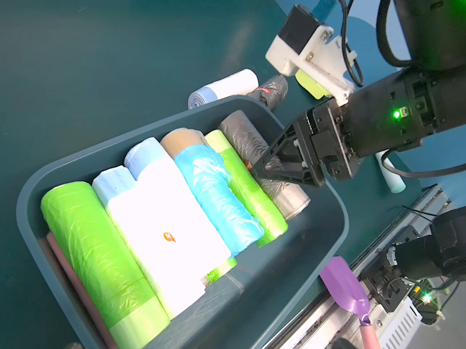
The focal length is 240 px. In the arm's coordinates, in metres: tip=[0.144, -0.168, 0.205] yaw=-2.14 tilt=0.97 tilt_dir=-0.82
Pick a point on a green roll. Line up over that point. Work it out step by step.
Green roll: at (94, 247)
Going straight down, the gripper lands at: (154, 342)
Offset right in the picture ≈ -0.055 m
Offset up in the picture ≈ 0.065 m
Picture right, in the arm's axes = (cos(yaw), sin(yaw)) = (cos(-2.14), sin(-2.14)) = (-0.539, -0.842)
Picture up, in the arm's axes = (-sin(yaw), cos(yaw)) = (0.842, -0.539)
Move = offset right * picture right + offset up * picture up = -0.055 * (-0.539, -0.842) + 0.065 * (0.842, -0.539) = (0.084, 0.011) m
New position = tip + move = (0.144, -0.168) + (0.084, 0.011) = (0.228, -0.157) m
Distance to move = sqrt(0.084^2 + 0.011^2) = 0.085 m
Lined up already (within 0.02 m)? 0.085 >= 0.02, so no
